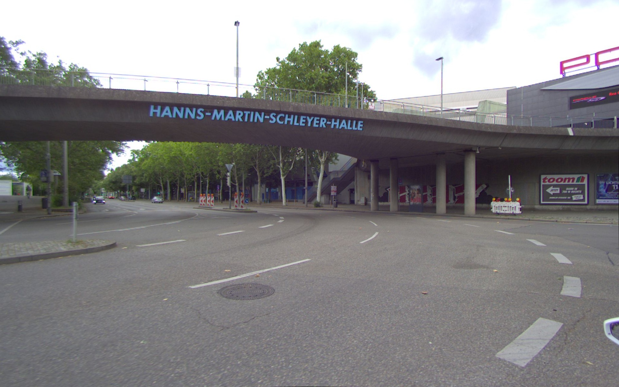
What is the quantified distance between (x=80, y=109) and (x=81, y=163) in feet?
62.8

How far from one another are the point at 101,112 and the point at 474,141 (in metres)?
24.8

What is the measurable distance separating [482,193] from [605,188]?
9729 mm

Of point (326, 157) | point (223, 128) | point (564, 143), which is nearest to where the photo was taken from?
point (223, 128)

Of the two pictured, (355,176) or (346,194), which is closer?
(355,176)

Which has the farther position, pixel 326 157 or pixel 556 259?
pixel 326 157

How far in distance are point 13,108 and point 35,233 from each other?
827cm

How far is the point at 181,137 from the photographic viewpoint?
22.9 m

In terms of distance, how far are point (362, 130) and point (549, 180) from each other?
68.0 feet

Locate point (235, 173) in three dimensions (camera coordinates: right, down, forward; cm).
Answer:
(-1403, -397, 5837)

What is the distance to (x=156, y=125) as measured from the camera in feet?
60.9

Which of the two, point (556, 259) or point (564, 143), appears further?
point (564, 143)

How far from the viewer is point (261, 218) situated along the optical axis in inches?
702

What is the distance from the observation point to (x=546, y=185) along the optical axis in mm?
29708

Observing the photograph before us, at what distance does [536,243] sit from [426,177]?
29.8 metres

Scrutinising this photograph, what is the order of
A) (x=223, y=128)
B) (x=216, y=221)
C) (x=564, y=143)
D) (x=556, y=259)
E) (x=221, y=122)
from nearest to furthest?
1. (x=556, y=259)
2. (x=216, y=221)
3. (x=221, y=122)
4. (x=223, y=128)
5. (x=564, y=143)

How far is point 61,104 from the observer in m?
15.6

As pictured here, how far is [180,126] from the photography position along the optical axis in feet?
62.9

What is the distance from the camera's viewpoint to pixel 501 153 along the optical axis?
98.1 ft

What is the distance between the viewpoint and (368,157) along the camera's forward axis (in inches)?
1337

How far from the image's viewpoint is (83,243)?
7.80m

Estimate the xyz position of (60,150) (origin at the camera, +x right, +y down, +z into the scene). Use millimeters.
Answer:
(-24888, -4331, 31372)

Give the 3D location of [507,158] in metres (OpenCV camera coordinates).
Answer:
(19.50, -3.54, 31.69)
